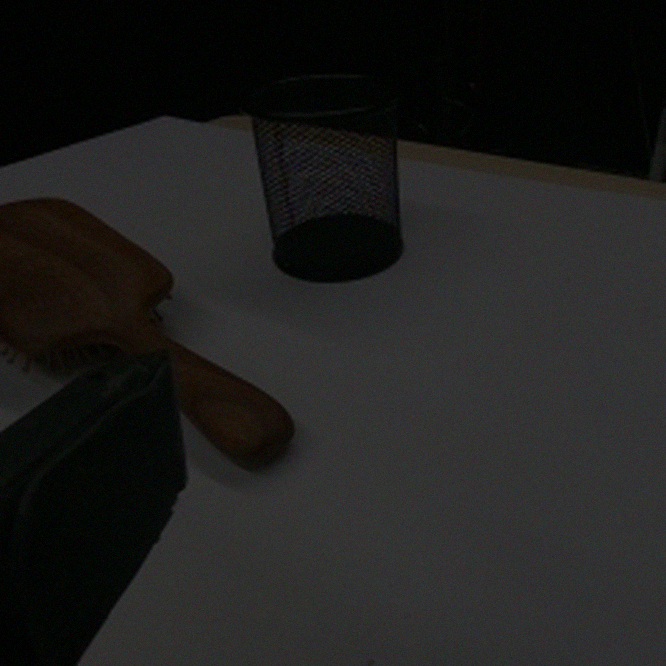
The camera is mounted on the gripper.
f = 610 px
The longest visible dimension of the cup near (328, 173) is 12.6 centimeters.
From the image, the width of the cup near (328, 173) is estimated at 7.6 centimeters.
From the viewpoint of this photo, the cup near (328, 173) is 31.9 centimeters away.
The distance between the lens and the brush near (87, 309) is 27.0 centimeters.
